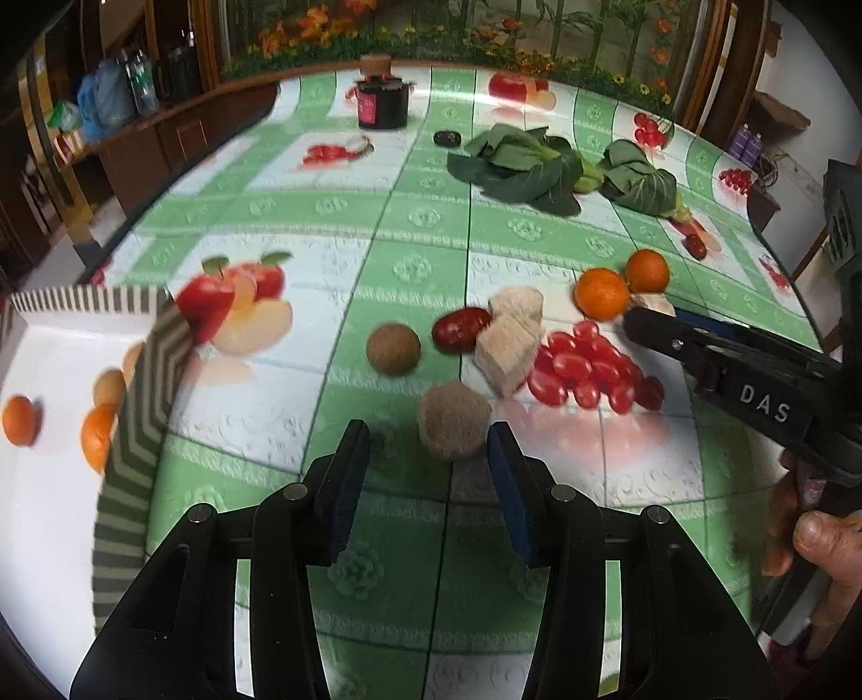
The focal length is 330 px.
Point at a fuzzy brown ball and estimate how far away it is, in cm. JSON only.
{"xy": [454, 426], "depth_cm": 11.7}
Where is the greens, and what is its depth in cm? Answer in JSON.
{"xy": [516, 167], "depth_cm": 22.8}
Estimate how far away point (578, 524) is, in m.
0.06
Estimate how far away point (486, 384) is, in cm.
14.5
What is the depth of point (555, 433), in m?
0.13
